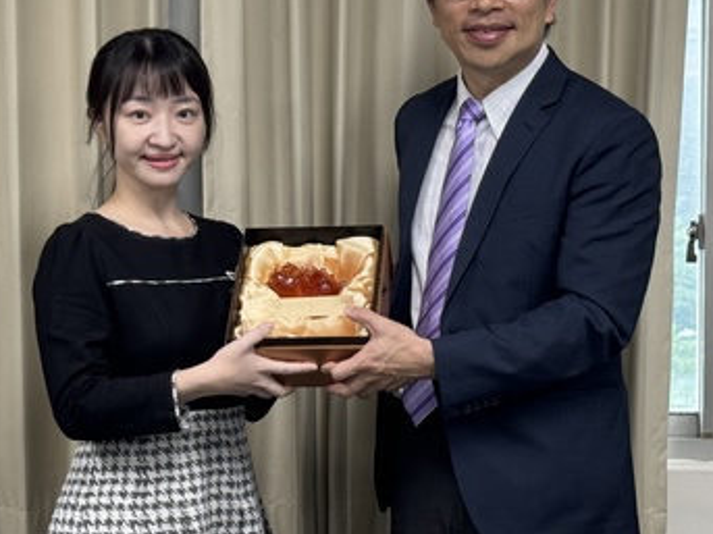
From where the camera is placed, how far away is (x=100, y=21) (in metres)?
2.81

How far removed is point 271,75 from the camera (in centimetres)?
283

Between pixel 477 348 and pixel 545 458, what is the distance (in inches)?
8.5

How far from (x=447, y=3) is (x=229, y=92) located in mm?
608

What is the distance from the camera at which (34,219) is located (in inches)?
112

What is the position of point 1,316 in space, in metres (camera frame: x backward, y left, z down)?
(-2.83, 0.68, 0.10)

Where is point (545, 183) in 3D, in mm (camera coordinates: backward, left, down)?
(-2294, -290, -128)

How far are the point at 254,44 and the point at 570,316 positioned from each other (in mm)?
926

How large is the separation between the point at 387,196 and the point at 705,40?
0.73 metres

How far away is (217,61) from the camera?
2.81 m

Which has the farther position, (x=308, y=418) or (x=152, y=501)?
(x=308, y=418)

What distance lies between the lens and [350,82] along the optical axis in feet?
9.22

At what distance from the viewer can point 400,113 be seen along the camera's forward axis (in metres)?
2.58

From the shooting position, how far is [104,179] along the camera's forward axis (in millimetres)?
2817

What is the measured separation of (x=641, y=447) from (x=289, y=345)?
906 millimetres

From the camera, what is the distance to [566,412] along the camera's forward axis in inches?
90.6

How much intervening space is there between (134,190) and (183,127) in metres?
0.13

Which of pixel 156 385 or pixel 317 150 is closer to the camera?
pixel 156 385

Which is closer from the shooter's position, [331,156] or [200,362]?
[200,362]

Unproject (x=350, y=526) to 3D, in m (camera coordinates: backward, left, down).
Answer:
(-2.89, 0.01, 0.50)

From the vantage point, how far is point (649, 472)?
2.82 meters
